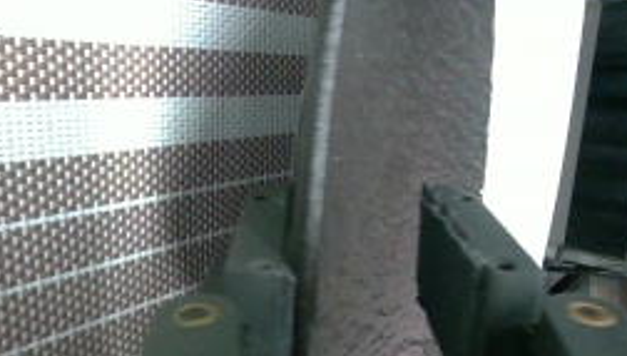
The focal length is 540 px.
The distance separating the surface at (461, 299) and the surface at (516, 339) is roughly 0.009m.
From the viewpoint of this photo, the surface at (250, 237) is 0.083m away.
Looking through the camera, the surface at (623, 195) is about 1.636m away.
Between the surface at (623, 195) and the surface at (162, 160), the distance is 1.800m.
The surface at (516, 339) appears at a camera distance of 0.073m.
